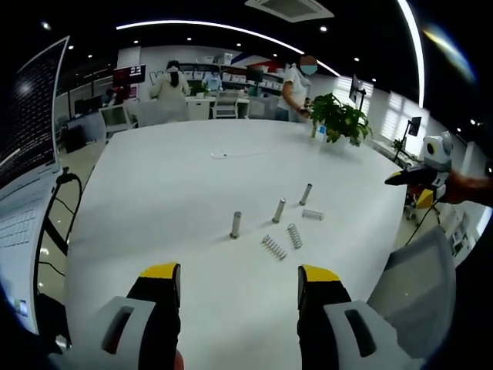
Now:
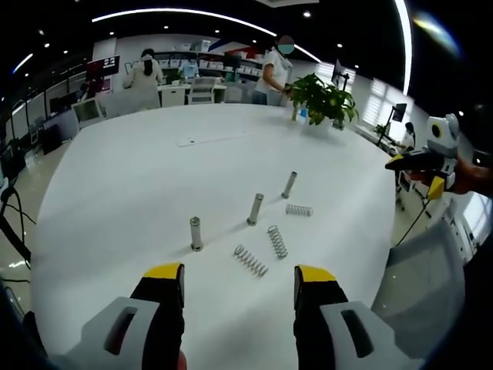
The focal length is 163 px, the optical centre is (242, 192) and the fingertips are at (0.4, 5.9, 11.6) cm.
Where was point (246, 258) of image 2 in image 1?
[271, 245]
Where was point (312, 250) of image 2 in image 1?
[321, 249]
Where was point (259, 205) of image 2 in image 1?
[282, 207]
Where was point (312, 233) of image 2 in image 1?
[323, 234]
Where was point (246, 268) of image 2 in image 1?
[270, 253]
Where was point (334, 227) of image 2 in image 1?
[341, 230]
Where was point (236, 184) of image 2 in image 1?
[263, 192]
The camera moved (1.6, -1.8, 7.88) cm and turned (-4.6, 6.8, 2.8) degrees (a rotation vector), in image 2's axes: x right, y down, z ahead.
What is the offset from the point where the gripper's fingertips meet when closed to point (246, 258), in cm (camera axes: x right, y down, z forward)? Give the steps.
In image 1: (271, 245)
Lens distortion: small
Corrected for the turn = (271, 245) rotated by (4.6, -6.8, -2.8) degrees = (253, 229)
Shift in y = 229 - 258 = -29 px
Pixels from centre = 229 - 192 = 37 px
Depth = (focal length · move down - pixels from centre · move ahead) / shift = (163 · (-1.8) - 37 · 7.88) / (-29) = (-293.4 - 291.56) / (-29) = -584.96 / (-29) = 20.2 cm
Right of the camera ≈ 0.5 cm
Down from the camera ≈ 8.7 cm
Offset = (right, down, depth) - fingertips = (0.5, 8.7, 20.2) - (0.4, 5.9, 11.6) = (0.1, 2.8, 8.6) cm
If I closed now, would that point be between the fingertips? no
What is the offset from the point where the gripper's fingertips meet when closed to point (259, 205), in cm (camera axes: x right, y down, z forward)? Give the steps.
In image 1: (282, 207)
Lens distortion: small
Corrected for the turn = (282, 207) rotated by (4.6, -6.8, -2.8) degrees = (262, 192)
Shift in y = 192 - 205 = -13 px
Pixels from centre = 192 - 192 = 0 px
Depth = (focal length · move down - pixels from centre · move ahead) / shift = (163 · (-1.8) - 0 · 7.88) / (-13) = (-293.4 - 0) / (-13) = -293.4 / (-13) = 22.6 cm
Right of the camera = (x - centre x) · depth / focal length = (259 - 242) · 22.6 / 163 = 2.4 cm
Down from the camera = (y - centre y) · depth / focal length = (205 - 192) · 22.6 / 163 = 1.8 cm
Offset = (right, down, depth) - fingertips = (2.4, 1.8, 22.6) - (0.4, 5.9, 11.6) = (2.0, -4.1, 11.0) cm
If I closed now, would that point be between the fingertips? no
